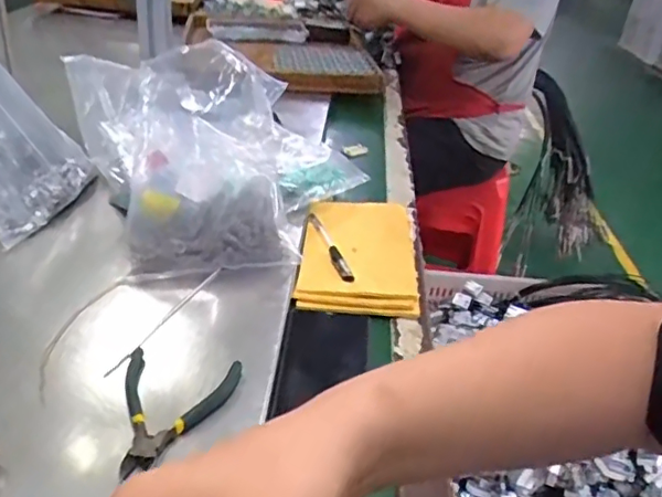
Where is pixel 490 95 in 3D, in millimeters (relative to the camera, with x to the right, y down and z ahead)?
(368, -353, 1418)

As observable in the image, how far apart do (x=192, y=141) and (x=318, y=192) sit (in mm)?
166

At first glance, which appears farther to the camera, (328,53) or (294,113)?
(328,53)

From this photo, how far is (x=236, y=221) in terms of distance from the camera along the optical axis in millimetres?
634

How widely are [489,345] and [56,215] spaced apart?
554 mm

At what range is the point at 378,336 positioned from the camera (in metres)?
0.595

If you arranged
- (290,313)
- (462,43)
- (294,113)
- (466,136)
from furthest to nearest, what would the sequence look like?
(466,136) > (462,43) > (294,113) > (290,313)

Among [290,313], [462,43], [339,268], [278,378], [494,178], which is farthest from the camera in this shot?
[494,178]

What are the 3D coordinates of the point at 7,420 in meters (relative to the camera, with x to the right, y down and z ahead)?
(-0.446, 0.236, 0.846)

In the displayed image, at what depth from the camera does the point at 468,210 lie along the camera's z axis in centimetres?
166.1

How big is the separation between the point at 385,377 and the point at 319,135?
0.775 m

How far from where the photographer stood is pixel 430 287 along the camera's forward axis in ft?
5.371

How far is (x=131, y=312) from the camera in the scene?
867 mm

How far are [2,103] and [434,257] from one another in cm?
155.0

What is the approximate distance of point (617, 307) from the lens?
37.8 cm

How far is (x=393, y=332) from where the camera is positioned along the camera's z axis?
606mm

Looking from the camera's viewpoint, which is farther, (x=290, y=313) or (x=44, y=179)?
(x=44, y=179)

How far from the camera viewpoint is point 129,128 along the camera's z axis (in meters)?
0.701

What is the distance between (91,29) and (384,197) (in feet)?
3.664

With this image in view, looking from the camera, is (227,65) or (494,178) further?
(494,178)

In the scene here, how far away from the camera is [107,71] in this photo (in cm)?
84.3

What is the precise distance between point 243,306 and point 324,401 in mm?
350

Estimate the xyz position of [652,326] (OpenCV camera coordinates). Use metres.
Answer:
(0.195, 0.047, 0.373)
